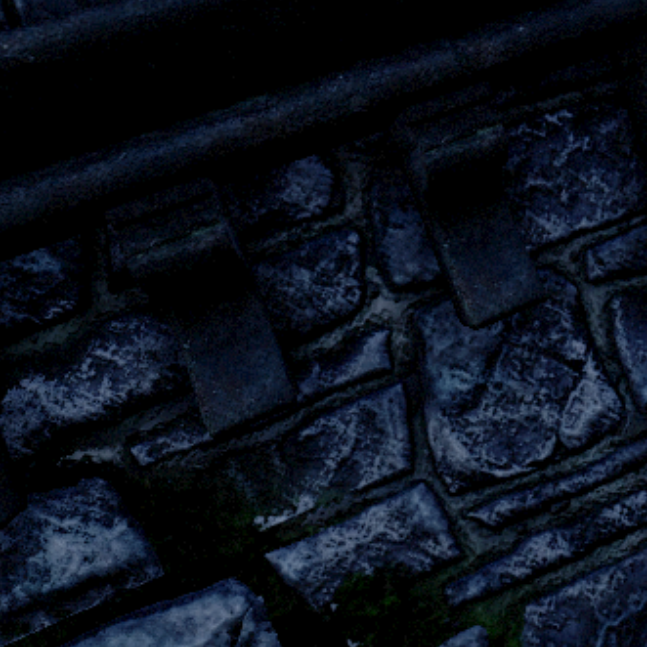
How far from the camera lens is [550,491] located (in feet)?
8.46

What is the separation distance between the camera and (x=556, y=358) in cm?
251

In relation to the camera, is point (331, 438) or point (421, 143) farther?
point (331, 438)

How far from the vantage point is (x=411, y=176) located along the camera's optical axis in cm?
230

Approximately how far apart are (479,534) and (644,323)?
1.11 metres

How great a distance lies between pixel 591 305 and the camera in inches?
98.0

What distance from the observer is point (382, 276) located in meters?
2.45

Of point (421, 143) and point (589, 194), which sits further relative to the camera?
point (589, 194)

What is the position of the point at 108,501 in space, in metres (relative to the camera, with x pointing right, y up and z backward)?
(-0.74, -0.62, -2.53)

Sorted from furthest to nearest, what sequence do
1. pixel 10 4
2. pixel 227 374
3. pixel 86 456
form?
pixel 86 456, pixel 227 374, pixel 10 4

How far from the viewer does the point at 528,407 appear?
2.54m

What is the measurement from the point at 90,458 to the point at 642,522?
7.24ft

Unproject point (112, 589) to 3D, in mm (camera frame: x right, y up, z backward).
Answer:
(-726, -933, -2568)

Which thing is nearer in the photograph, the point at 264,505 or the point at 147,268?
the point at 147,268

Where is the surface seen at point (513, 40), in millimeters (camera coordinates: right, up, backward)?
(638, 955, -1929)

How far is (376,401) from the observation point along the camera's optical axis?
2.51 metres

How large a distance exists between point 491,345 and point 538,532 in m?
0.80

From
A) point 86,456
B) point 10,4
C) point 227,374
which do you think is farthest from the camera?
point 86,456

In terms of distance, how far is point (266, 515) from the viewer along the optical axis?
2.55 meters

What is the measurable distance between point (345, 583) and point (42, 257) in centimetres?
166

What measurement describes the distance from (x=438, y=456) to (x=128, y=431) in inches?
46.1

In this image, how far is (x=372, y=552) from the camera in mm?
2585

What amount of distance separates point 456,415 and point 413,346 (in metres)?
0.33
